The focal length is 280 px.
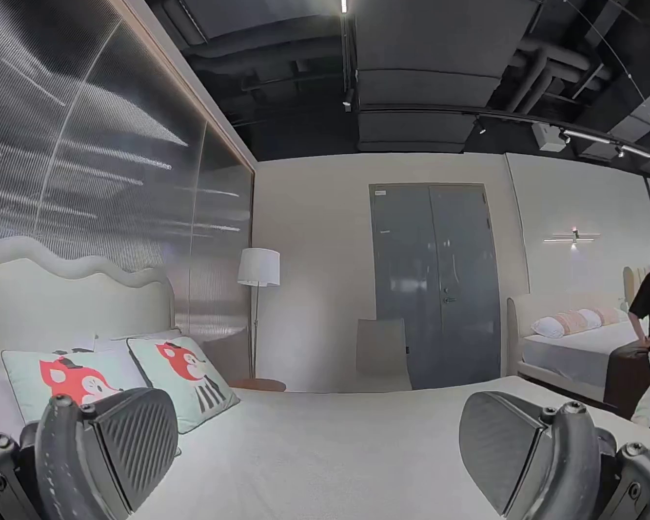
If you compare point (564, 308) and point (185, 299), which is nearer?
point (185, 299)

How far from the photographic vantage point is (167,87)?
4.877 ft

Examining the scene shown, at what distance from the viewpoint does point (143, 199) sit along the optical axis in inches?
52.98

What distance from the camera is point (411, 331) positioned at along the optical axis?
9.158 ft

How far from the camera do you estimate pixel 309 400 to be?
1203mm

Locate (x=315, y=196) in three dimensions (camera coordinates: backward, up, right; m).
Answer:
(-3.158, 0.739, -0.112)

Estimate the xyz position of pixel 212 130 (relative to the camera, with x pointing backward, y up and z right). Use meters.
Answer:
(-2.222, 1.179, -1.023)

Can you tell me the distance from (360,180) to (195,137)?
73.94 inches

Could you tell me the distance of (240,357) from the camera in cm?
249.9

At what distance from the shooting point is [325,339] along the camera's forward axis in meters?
2.845

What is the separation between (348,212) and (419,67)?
1705mm

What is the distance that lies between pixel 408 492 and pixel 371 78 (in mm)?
2582

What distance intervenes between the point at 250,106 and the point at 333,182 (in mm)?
1756

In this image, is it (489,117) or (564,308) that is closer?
(564,308)

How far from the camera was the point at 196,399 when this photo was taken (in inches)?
34.85

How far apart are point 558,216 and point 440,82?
7.871ft

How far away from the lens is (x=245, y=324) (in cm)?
272.7

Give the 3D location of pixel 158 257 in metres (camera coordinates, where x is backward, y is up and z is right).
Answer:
(-1.471, 0.016, -0.995)

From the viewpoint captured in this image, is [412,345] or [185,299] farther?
[412,345]

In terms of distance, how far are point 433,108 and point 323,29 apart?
4.298 feet

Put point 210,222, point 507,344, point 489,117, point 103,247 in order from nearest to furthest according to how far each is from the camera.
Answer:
point 103,247 → point 210,222 → point 507,344 → point 489,117

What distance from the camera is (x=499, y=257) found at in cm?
281.0

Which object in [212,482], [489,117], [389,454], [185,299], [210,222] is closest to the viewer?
[212,482]
